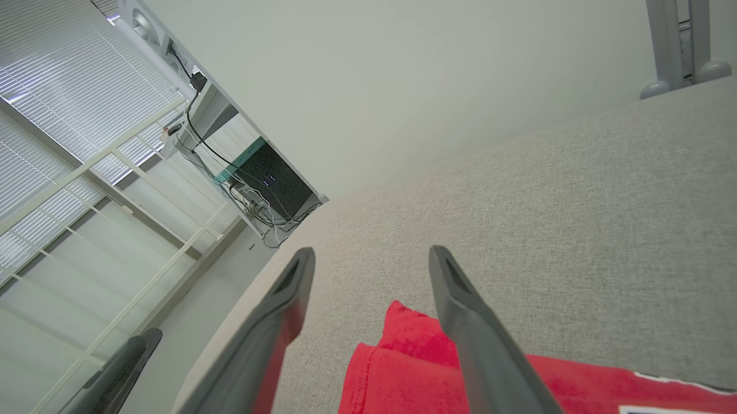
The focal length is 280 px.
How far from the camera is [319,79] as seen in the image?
669 mm

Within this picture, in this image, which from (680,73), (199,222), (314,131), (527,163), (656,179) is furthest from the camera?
(199,222)

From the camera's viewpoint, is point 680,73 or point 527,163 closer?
point 527,163

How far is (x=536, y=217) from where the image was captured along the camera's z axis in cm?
25.2

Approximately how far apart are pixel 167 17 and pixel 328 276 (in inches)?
33.49

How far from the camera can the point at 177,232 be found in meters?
2.170

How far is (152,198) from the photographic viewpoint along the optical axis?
6.737ft

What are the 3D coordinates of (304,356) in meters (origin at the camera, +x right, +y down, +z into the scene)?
(-0.068, 0.162, 0.302)

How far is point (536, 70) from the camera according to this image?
0.475 meters

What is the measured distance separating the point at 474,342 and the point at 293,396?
0.270 m

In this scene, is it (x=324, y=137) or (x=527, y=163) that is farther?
(x=324, y=137)

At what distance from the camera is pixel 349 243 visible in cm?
44.1

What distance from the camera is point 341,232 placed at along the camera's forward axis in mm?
498

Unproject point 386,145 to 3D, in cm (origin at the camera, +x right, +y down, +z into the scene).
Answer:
(4.8, -15.5, 73.0)

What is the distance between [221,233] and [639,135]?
247.7cm

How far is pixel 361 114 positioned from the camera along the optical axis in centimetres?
69.2

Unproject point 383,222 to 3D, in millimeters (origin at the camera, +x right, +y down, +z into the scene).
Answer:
(23, 26, 428)

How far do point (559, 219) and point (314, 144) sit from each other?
692mm

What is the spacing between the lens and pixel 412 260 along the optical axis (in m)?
0.312

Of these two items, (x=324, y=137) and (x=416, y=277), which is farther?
(x=324, y=137)

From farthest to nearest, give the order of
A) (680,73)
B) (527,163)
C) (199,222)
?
(199,222) → (680,73) → (527,163)

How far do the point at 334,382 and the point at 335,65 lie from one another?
0.604 m

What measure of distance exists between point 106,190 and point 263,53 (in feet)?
6.439
